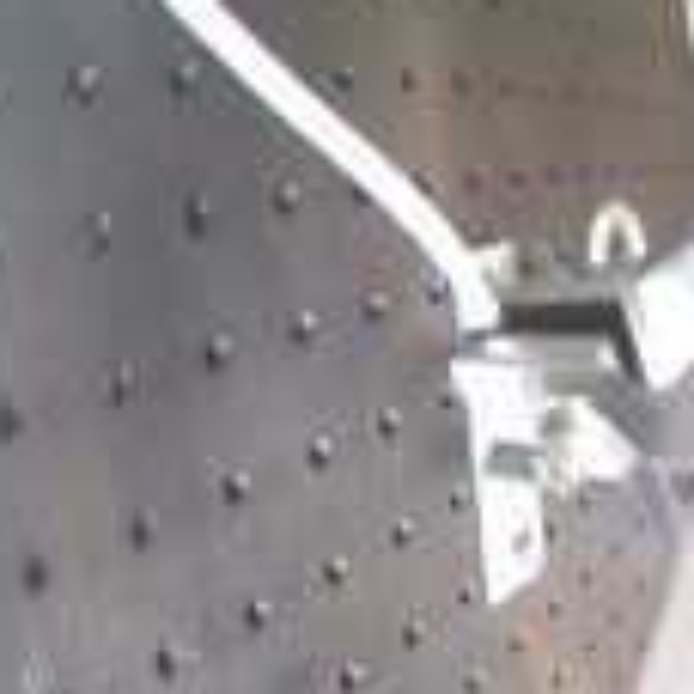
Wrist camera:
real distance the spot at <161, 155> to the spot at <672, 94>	297 mm
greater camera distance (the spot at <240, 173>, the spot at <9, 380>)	the spot at <240, 173>
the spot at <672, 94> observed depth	319 mm
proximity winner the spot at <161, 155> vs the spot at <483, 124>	the spot at <161, 155>
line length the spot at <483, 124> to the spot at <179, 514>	139 mm
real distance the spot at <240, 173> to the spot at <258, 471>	54 mm
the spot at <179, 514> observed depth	140 mm
